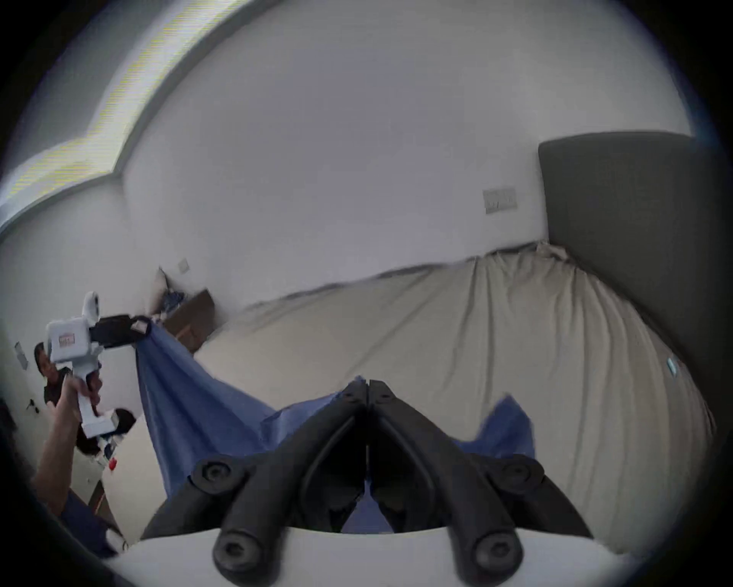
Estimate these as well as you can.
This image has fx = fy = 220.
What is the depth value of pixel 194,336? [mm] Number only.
1319
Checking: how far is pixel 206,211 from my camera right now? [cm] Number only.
111.6
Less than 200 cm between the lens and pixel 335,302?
Yes
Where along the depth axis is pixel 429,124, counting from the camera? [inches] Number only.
29.1
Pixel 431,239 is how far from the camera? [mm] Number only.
1001
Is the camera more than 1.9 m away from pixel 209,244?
No
